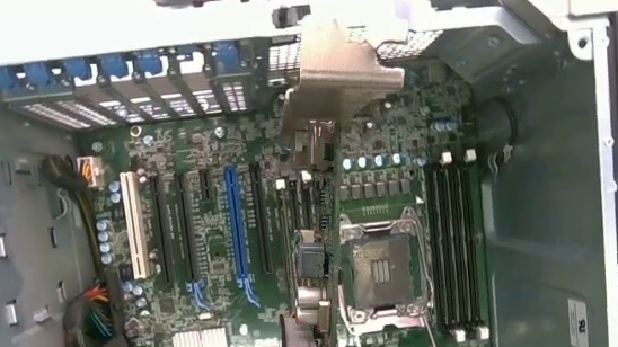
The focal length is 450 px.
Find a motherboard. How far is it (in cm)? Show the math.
Location: (205, 206)
Opposite edges: (122, 303), (481, 235)
Size in pixels = sqrt((481 - 122)**2 + (303 - 235)**2) = 365 px
Physical size ~ 30.6 cm
Distance from the camera = focal length * physical size / size in pixels = 450 * 30.6 / 365 = 37.7 cm
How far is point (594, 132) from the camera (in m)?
0.23
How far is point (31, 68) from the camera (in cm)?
23.6
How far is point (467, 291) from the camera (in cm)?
37.7
